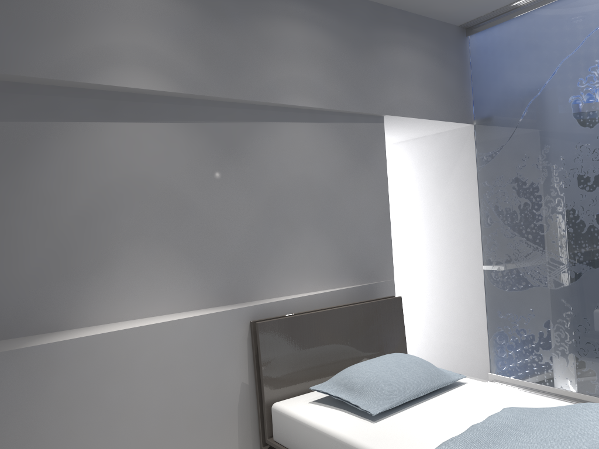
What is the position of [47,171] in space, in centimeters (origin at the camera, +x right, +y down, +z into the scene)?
(-112, -24, 230)

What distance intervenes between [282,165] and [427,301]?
2.18 metres

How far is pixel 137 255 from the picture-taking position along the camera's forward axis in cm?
251

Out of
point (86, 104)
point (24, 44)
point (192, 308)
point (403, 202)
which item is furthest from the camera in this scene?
point (403, 202)

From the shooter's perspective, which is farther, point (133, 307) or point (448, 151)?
point (448, 151)

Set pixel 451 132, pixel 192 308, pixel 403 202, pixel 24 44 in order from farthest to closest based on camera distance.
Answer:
pixel 403 202 → pixel 451 132 → pixel 192 308 → pixel 24 44

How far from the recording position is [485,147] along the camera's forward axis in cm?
393

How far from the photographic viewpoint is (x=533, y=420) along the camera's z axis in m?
2.06

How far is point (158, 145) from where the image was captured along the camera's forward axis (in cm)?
259

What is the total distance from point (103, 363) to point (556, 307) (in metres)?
2.91

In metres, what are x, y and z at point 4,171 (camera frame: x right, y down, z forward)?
(-1.25, -0.23, 2.21)

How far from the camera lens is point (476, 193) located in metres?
4.05

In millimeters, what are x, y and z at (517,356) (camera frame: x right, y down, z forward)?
(1599, 965, 3796)

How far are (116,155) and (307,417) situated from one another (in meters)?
1.52

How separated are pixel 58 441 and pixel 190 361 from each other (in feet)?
2.06

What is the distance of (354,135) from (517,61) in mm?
1370

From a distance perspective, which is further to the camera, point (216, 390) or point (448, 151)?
point (448, 151)

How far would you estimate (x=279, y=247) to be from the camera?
297 centimetres

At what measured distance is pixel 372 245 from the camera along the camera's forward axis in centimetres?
338

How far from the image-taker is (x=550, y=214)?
354cm

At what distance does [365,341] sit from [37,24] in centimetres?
229

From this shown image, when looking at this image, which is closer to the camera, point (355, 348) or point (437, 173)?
point (355, 348)

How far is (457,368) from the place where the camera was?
428cm
